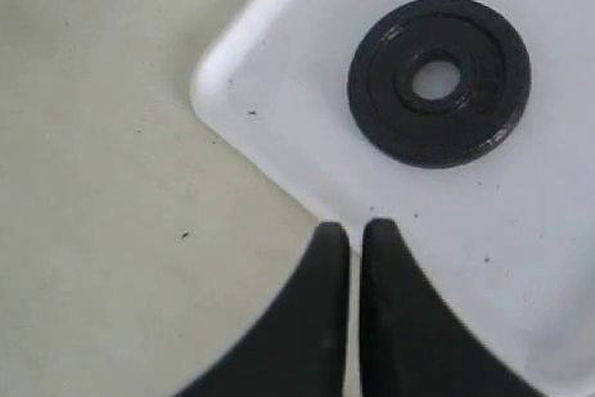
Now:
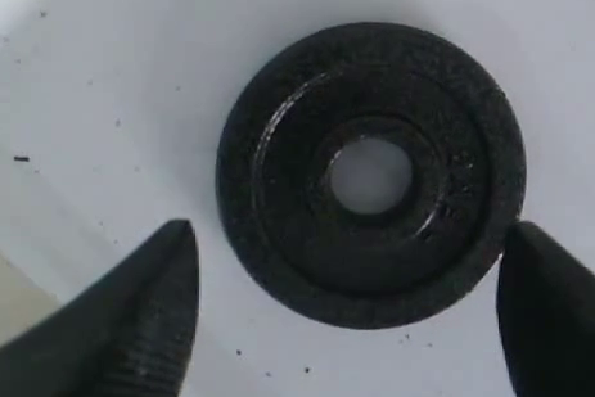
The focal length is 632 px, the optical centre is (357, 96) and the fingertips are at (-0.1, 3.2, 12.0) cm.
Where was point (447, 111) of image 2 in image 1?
[473, 34]
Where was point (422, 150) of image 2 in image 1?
[461, 56]
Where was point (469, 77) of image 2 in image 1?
[482, 13]
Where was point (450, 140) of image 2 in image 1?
[478, 49]
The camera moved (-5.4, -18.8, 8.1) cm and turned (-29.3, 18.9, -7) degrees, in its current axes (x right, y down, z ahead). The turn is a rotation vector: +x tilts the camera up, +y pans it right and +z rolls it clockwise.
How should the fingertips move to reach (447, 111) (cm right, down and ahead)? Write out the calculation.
Match in image 1: (473, 34)
Lens distortion: small
With the camera's turn undone = (473, 34) rotated by (29.3, -18.9, 7) degrees = (291, -340)
Shift in y = -340 - 111 = -451 px
Pixels from centre = -340 - 96 = -436 px
Depth = (focal length * move down - pixels from centre * move ahead) / shift = (632 * (-18.8) - (-436) * 8.1) / (-451) = (-11881.6 - (-3531.6)) / (-451) = -8350 / (-451) = 18.5 cm
Right of the camera = (x - centre x) * depth / focal length = (447 - 357) * 18.5 / 632 = 2.6 cm
Down from the camera = (y - centre y) * depth / focal length = (111 - 96) * 18.5 / 632 = 0.4 cm
From the fingertips = (right, down, depth) - fingertips = (2.6, 0.4, 18.5) - (-0.1, 3.2, 12.0) = (2.7, -2.8, 6.5) cm
Between the fingers? no
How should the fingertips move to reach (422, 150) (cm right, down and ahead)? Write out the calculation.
Match in image 1: (461, 56)
Lens distortion: small
With the camera's turn undone = (461, 56) rotated by (29.3, -18.9, 7) degrees = (274, -313)
Shift in y = -313 - 150 = -463 px
Pixels from centre = -313 - 96 = -409 px
Depth = (focal length * move down - pixels from centre * move ahead) / shift = (632 * (-18.8) - (-409) * 8.1) / (-463) = (-11881.6 - (-3312.9)) / (-463) = -8568.7 / (-463) = 18.5 cm
Right of the camera = (x - centre x) * depth / focal length = (422 - 357) * 18.5 / 632 = 1.9 cm
Down from the camera = (y - centre y) * depth / focal length = (150 - 96) * 18.5 / 632 = 1.6 cm
From the fingertips = (right, down, depth) - fingertips = (1.9, 1.6, 18.5) - (-0.1, 3.2, 12.0) = (2.0, -1.6, 6.5) cm
Between the fingers? no
